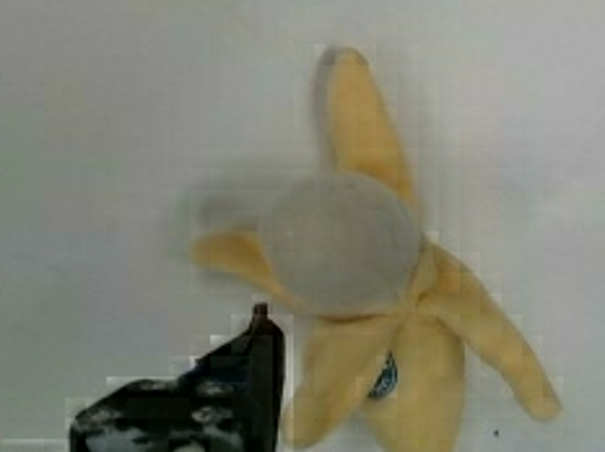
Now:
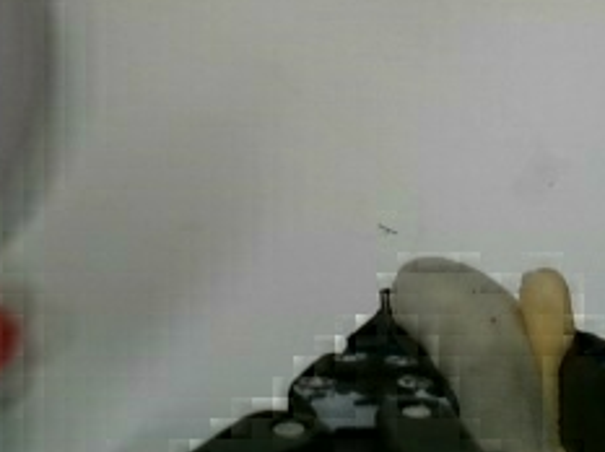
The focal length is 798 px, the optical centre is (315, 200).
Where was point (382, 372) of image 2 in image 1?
on the gripper
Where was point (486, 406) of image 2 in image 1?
moved
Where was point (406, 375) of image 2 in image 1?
on the gripper
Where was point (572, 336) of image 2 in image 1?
on the gripper
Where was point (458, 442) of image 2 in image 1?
on the gripper
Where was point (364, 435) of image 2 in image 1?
on the gripper
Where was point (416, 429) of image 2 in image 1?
on the gripper
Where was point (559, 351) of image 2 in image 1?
on the gripper
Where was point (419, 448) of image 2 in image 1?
on the gripper
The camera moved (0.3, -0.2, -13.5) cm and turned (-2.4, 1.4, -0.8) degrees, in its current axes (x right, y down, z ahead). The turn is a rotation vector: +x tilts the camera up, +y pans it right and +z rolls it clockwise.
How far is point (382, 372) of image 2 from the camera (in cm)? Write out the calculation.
Match in image 1: it moves with the camera, so can't triangulate
Depth ≈ 12.9 cm
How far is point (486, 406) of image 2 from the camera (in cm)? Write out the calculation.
Match in image 1: it moved, so can't triangulate
Depth ≈ 15.1 cm
